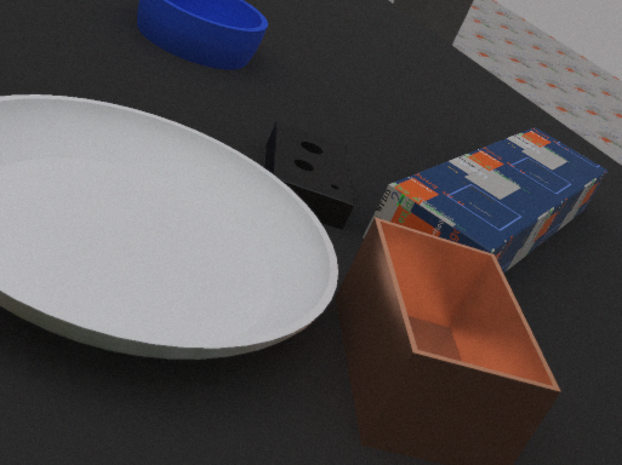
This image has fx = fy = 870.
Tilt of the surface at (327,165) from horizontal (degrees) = 0 deg
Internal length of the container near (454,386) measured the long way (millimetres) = 76 mm
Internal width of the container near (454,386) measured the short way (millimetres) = 48 mm
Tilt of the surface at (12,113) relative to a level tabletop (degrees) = 58 deg
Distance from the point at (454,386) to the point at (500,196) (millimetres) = 172 mm
